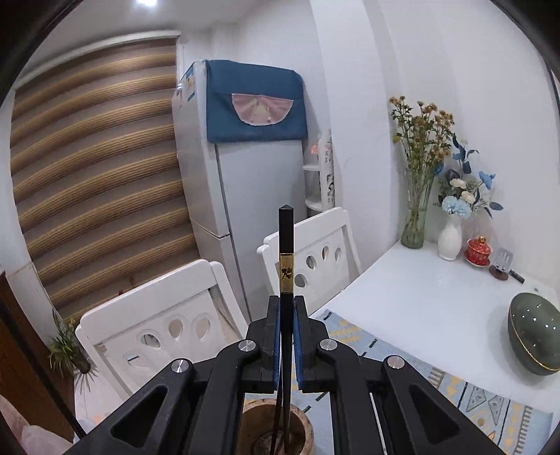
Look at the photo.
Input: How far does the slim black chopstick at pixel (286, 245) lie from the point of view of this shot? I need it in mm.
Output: approximately 94 mm
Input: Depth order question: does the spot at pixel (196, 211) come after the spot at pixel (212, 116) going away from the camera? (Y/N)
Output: Y
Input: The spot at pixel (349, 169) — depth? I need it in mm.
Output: approximately 767 mm
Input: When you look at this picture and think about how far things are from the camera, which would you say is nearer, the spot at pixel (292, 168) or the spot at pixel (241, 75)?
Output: the spot at pixel (241, 75)
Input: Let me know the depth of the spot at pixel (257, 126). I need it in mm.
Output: approximately 878 mm
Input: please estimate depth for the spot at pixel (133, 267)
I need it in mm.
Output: approximately 1289 mm
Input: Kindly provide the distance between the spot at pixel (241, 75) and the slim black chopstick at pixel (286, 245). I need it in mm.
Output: approximately 1021 mm
